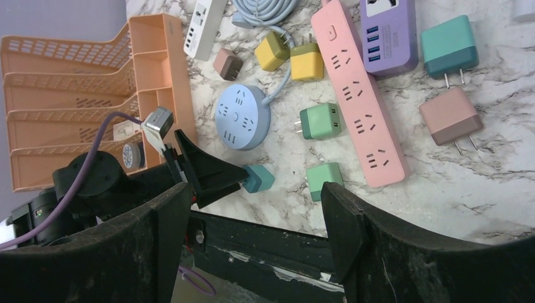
1. Between the claim that the pink power strip is further left than the teal plug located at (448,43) and the claim that the teal plug is further left than the pink power strip, which is correct, the second claim or the first claim?
the first claim
2. If the pink power strip were packed so it is in the same image column as the teal plug, would that mean pushing it right?
yes
3. Trimming the image upward from its lower edge, which of the teal plug or the round blue socket hub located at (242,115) is the first to be trimmed off?
the round blue socket hub
4. Suppose the teal plug and the round blue socket hub were aligned directly in front of the lens, one behind the other. Which would hide the other, the teal plug or the round blue socket hub?
the teal plug
5. If this picture were rotated 90 degrees clockwise, which of the pink power strip or the teal plug would be further left?
the pink power strip
6. Does the teal plug fail to be farther from the lens than the round blue socket hub?
yes
